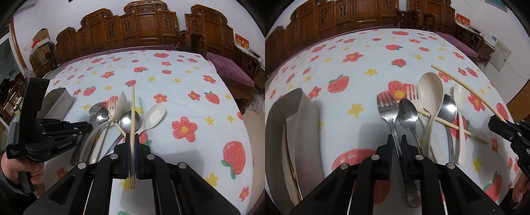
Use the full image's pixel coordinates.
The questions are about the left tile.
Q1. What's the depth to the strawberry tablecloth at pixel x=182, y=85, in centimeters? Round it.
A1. 26cm

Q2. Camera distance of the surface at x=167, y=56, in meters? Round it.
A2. 0.43m

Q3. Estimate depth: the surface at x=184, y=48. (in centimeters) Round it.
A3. 54cm

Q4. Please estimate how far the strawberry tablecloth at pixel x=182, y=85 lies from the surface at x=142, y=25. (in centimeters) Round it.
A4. 112cm

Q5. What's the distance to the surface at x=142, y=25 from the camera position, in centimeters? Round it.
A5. 87cm

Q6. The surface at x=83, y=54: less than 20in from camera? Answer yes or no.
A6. No

